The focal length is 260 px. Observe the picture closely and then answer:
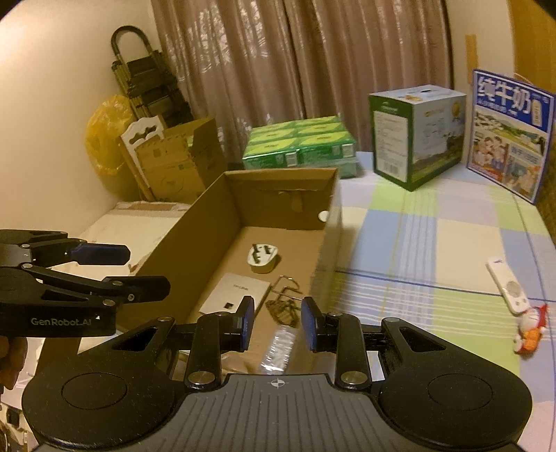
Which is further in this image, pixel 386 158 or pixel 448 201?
pixel 386 158

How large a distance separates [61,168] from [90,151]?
0.687ft

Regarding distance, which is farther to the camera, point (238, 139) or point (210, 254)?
point (238, 139)

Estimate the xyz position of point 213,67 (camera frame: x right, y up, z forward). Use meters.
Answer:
(-0.441, 1.176, 1.445)

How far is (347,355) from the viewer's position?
68 mm

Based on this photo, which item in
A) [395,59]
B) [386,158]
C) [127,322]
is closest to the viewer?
[127,322]

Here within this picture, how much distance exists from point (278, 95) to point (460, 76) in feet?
3.564

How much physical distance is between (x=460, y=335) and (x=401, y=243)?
0.638 feet

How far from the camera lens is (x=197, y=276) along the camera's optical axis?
406 millimetres

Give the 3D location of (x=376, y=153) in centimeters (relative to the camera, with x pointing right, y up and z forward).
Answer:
(23.3, 20.5, 56.2)

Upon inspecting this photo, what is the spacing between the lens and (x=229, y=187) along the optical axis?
1.558 ft

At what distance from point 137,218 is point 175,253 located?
1.116m

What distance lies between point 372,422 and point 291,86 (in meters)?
1.650

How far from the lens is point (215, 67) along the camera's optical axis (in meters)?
1.445

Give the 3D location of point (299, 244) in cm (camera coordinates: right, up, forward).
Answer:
(3.7, -0.8, 46.2)

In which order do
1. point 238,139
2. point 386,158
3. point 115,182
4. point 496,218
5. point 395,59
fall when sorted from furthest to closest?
point 238,139
point 115,182
point 395,59
point 386,158
point 496,218

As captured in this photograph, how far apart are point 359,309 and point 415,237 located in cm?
18.2

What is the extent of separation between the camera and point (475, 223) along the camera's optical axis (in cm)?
40.6

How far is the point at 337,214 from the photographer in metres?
0.374

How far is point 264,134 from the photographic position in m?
0.678

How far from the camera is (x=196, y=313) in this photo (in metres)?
0.384

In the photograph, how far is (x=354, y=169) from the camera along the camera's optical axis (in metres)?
0.585
